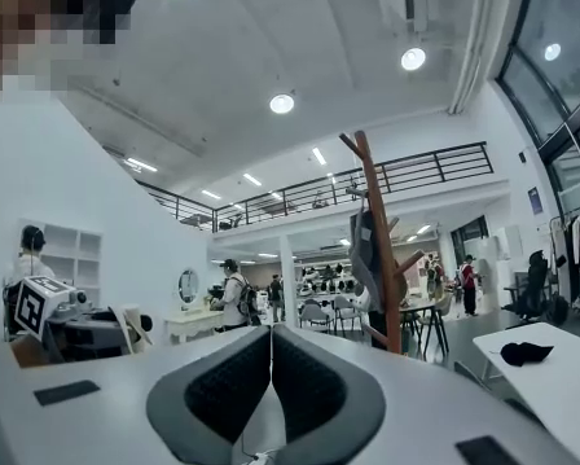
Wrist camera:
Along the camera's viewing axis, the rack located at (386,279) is 0.45 m out.
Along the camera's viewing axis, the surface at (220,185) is 8.53 m out.
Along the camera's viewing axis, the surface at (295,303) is 4.81 m out.
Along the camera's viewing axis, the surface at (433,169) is 3.97 m out.
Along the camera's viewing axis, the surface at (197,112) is 4.97 m out.
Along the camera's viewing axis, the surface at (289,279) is 4.85 m out.
